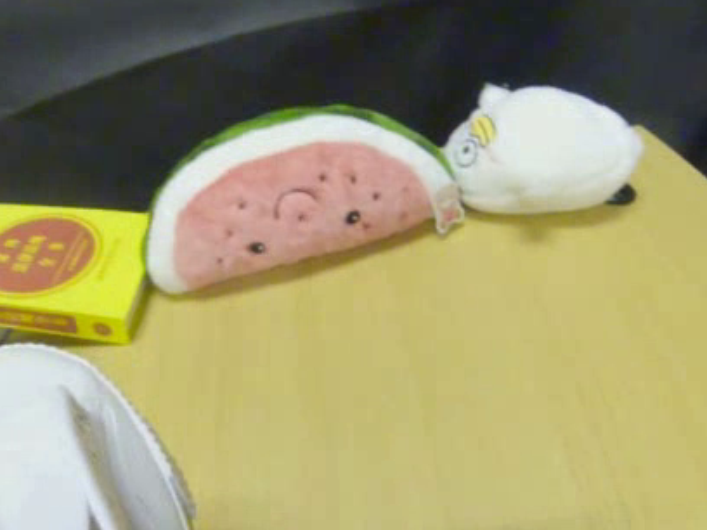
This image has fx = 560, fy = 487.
which farther pixel [529, 113] vs the round wooden table at [551, 458] ... pixel [529, 113]
range offset pixel [446, 85] behind the white plush at [543, 151] (metres) ... 0.27
depth at the watermelon plush at [291, 198] (metres) ... 0.49
farther one between the yellow carton at [28, 271] and pixel [619, 390] ... yellow carton at [28, 271]
camera depth of pixel [432, 395] (metres) ... 0.40
camera range to pixel [25, 28] (metres) ... 0.60
